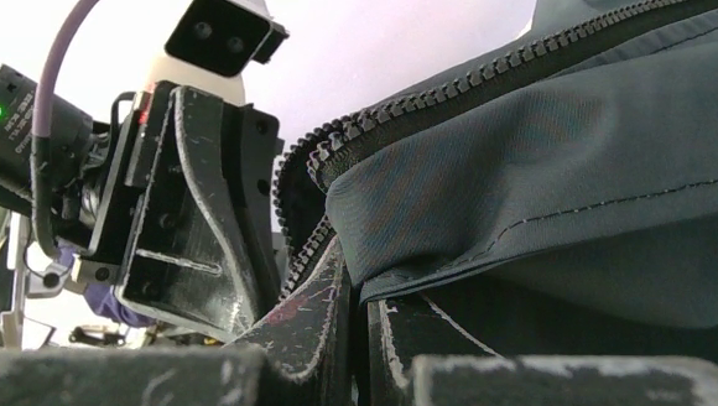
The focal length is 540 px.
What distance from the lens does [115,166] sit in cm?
24.9

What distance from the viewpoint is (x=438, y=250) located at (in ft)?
0.357

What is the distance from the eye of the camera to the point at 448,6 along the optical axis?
23.67 inches

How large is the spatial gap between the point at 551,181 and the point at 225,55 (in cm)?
19.8

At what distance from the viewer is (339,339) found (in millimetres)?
79

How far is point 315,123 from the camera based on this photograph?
699 mm

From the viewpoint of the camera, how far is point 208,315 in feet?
0.687

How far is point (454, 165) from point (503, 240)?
1.9cm

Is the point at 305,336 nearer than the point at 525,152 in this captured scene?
Yes

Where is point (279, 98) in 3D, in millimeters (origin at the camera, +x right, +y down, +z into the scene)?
(-101, -134, 680)

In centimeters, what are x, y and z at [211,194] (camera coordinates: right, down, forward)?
(-6.1, -0.4, 22.5)

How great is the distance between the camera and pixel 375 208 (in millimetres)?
109

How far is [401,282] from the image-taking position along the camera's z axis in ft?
0.336

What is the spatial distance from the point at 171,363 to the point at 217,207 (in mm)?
195

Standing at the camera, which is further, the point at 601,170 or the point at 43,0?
the point at 43,0

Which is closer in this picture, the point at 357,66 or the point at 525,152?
the point at 525,152

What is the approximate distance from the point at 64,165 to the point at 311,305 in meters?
0.229
